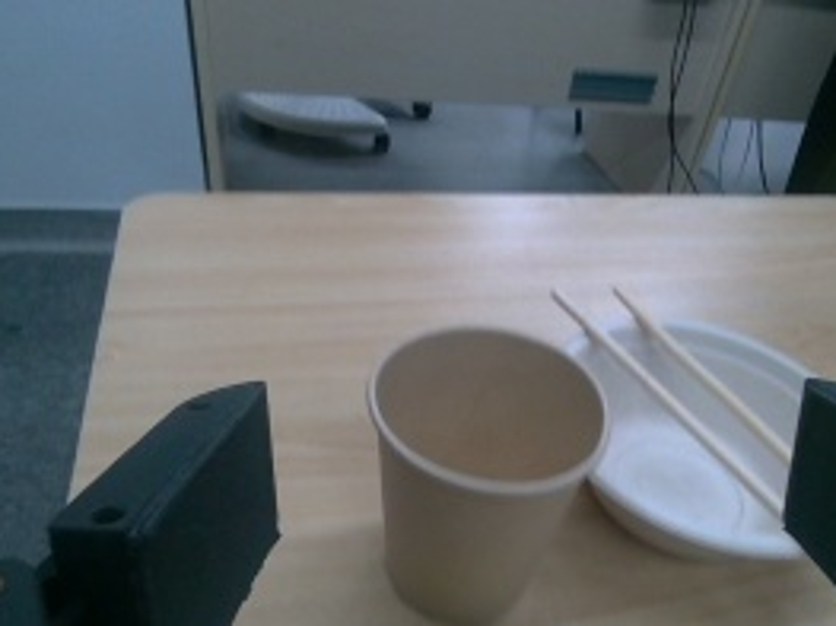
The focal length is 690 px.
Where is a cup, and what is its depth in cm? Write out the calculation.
Pixel: (487, 405)
Opposite edges: (391, 584), (530, 337)
Size in the image = sqrt((530 - 391)**2 + (584 - 337)**2) = 283 px
Physical size ~ 9.7 cm
Distance = focal length * physical size / size in the image = 690 * 9.7 / 283 = 23.7 cm
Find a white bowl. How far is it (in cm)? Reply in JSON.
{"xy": [700, 532], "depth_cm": 22.8}
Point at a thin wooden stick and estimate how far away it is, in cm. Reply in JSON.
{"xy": [599, 335], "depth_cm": 29.6}
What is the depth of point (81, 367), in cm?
114.9
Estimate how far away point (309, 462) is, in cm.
28.3
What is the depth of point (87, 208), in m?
1.39
